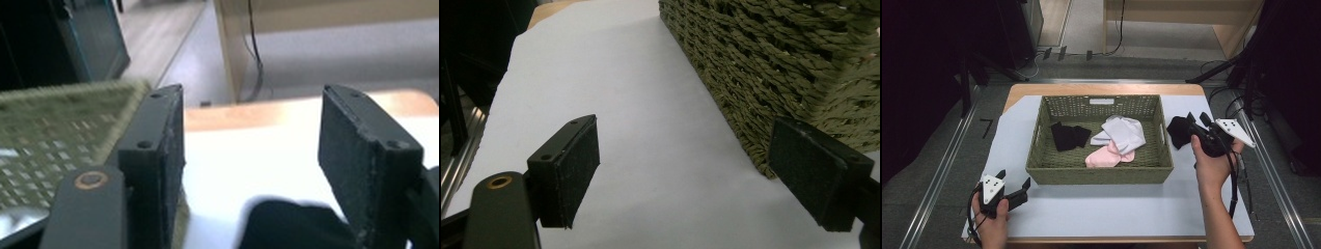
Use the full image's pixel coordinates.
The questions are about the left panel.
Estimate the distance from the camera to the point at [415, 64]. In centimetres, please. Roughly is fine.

Approx. 173 centimetres

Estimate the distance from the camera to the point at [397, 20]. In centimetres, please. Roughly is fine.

Approx. 140 centimetres

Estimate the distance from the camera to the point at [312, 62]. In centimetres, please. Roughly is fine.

Approx. 192 centimetres

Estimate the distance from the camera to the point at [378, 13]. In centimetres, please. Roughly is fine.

Approx. 139 centimetres

